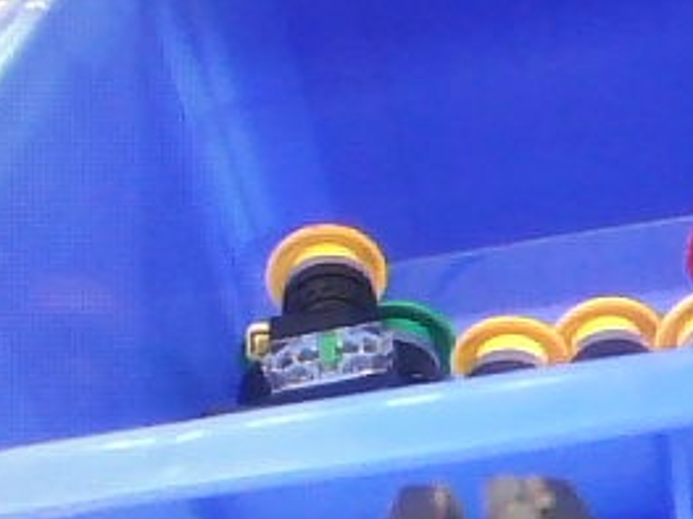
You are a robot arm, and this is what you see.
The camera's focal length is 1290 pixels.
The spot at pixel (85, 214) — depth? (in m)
About 0.348 meters.
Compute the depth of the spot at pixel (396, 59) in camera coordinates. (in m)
About 0.461 meters.
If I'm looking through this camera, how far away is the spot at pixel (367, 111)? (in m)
About 0.472 meters.
